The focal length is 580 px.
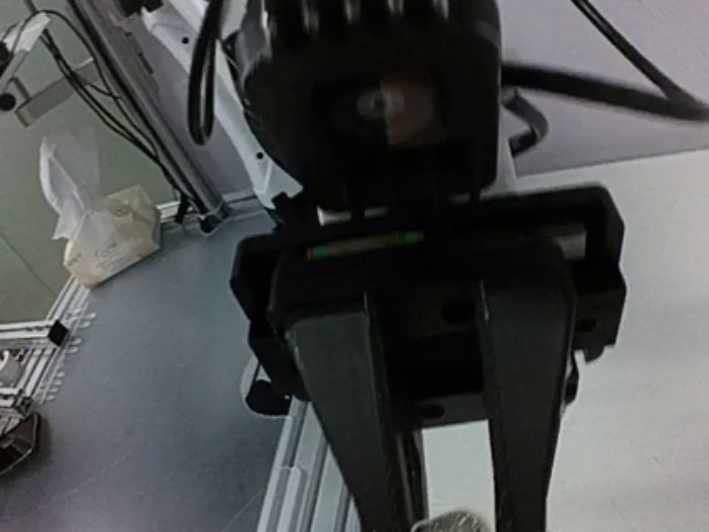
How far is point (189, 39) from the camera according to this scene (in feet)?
1.31

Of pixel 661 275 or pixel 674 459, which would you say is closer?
pixel 674 459

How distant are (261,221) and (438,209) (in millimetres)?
635

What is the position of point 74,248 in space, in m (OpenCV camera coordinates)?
(-0.415, -0.027, 0.787)

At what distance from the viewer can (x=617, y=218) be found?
0.14m

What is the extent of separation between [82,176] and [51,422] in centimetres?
34.8

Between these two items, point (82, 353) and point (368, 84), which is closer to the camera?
point (368, 84)

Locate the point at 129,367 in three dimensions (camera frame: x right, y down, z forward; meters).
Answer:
(-0.273, 0.121, 0.656)

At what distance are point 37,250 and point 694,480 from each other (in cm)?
174.3

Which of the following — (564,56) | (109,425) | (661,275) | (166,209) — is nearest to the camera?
(661,275)

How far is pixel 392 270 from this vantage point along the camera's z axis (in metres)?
0.13

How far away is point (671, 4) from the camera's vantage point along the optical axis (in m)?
0.47

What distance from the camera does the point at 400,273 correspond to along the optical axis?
5.19 inches

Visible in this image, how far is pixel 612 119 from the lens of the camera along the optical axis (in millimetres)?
572

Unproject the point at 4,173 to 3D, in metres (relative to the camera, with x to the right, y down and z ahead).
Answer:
(-0.977, -0.257, 1.391)

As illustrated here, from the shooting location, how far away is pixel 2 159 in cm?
136.4

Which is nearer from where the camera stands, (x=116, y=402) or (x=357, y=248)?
(x=357, y=248)

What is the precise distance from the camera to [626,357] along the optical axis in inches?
16.78

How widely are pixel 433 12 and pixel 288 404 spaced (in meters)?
0.49

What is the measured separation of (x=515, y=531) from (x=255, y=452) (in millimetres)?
432

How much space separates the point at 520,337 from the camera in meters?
0.12

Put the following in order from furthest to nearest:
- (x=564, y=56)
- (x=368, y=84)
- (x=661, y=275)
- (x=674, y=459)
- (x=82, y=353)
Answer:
(x=82, y=353)
(x=564, y=56)
(x=661, y=275)
(x=674, y=459)
(x=368, y=84)

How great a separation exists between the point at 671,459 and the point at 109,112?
0.74 m
